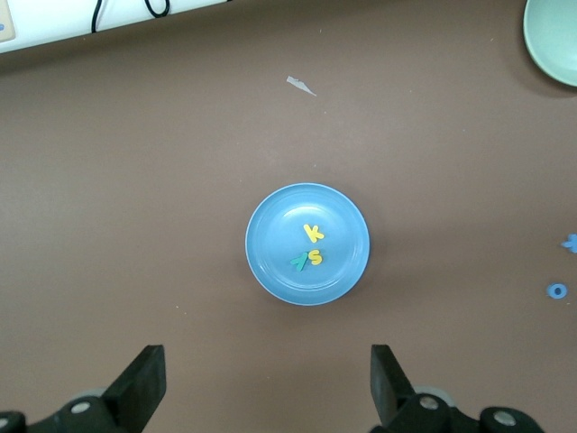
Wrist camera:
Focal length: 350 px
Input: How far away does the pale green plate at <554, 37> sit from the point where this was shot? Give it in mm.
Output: 518 mm
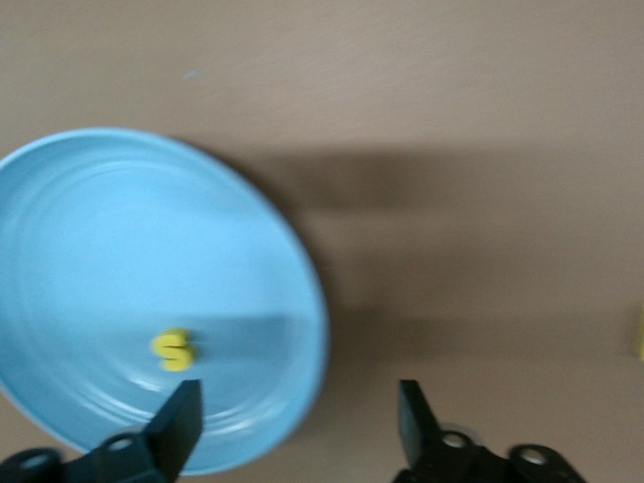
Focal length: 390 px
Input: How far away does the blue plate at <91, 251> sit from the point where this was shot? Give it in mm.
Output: 208 mm
